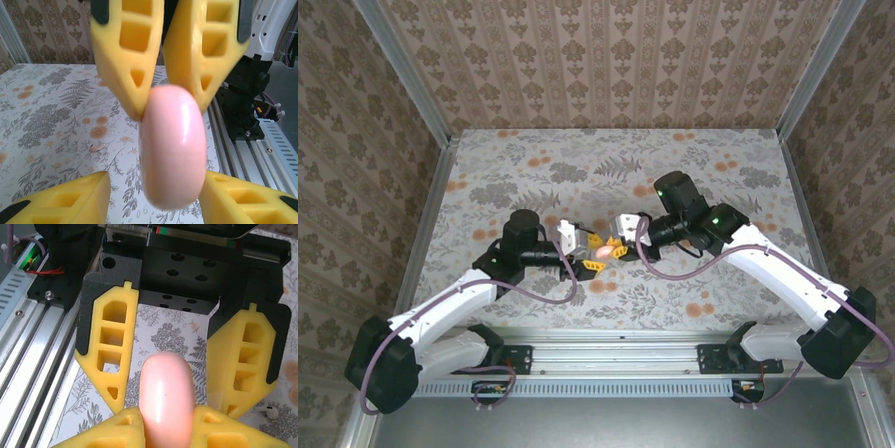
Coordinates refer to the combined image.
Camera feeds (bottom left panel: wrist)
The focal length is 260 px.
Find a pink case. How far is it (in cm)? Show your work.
Location: (164, 386)
Endpoints: (142, 416), (192, 416)
Span in the image = 192 - 142 = 50 px
Real span ≈ 1.6 cm
Depth = focal length × real span / span in the image = 260 × 1.6 / 50 = 8.3 cm
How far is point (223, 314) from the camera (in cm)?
14.4
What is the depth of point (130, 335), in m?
0.12
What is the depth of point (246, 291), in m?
0.12
